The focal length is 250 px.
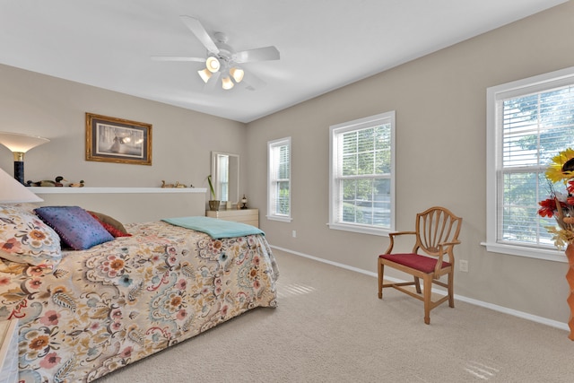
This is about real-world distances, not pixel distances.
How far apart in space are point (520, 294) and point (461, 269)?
465mm

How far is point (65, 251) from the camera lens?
1601 mm

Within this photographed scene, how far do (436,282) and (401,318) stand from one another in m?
0.55

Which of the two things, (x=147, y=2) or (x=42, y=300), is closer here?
(x=42, y=300)

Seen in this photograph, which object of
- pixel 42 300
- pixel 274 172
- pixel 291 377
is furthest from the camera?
pixel 274 172

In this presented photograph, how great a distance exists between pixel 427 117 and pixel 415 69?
1.97 feet

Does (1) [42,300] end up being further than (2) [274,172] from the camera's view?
No

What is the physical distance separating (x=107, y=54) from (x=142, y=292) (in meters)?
2.77

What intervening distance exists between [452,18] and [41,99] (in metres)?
4.90

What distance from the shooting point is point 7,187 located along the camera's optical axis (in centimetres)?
139

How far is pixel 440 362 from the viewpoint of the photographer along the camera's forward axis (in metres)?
1.63

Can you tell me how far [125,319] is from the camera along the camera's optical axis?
1.56 meters

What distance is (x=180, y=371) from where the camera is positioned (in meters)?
1.55

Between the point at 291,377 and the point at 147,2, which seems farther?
the point at 147,2

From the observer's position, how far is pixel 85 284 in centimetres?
141

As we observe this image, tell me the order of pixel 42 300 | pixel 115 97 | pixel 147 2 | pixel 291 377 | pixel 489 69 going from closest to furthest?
pixel 42 300 < pixel 291 377 < pixel 147 2 < pixel 489 69 < pixel 115 97

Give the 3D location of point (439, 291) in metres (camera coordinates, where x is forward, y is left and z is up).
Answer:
(2.77, -1.70, -1.11)

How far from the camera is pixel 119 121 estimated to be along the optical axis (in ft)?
12.8

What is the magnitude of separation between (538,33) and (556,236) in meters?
1.74

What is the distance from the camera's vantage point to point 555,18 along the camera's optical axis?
2.08 metres

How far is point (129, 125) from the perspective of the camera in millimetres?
4008

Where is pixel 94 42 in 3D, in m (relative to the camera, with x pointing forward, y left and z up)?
(2.61, 2.02, 1.57)

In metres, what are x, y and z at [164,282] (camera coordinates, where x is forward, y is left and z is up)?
(1.74, 0.86, -0.64)
